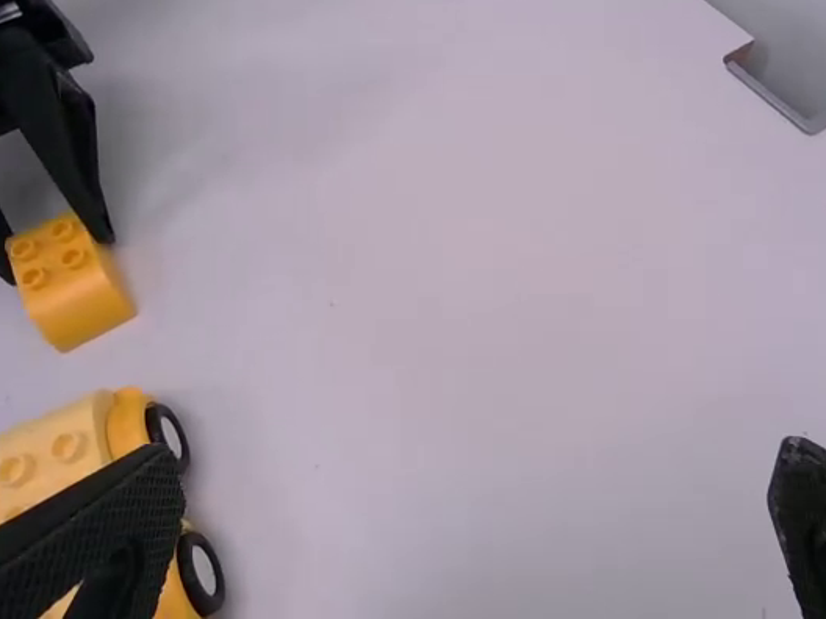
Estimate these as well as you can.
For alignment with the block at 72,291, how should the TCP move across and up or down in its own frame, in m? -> left: 0.161 m and down: 0.049 m
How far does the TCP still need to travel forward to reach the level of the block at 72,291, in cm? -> 14.2 cm
